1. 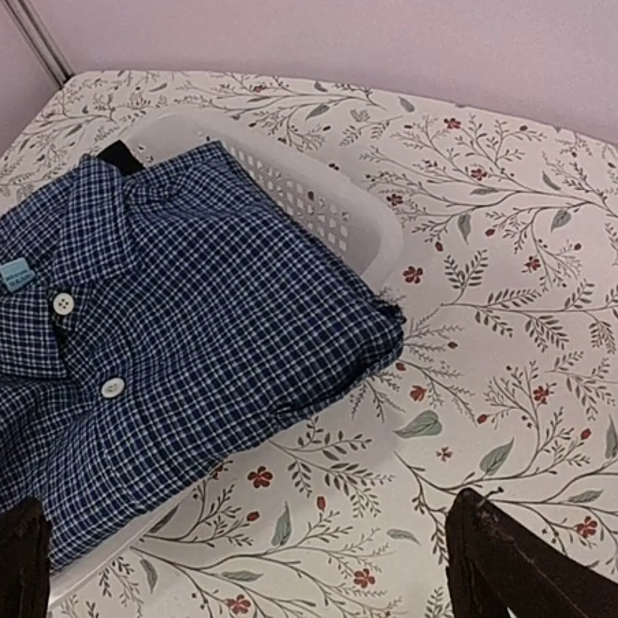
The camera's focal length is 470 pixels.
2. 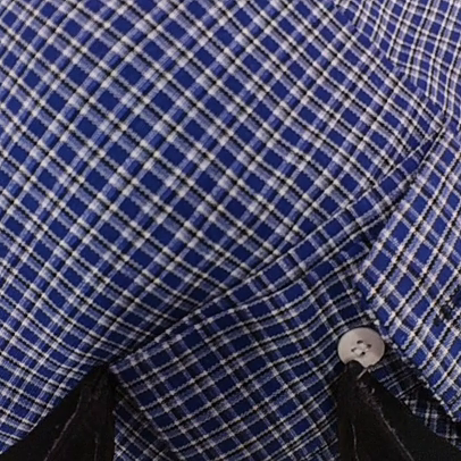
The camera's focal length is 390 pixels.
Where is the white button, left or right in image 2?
right
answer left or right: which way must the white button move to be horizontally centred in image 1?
right
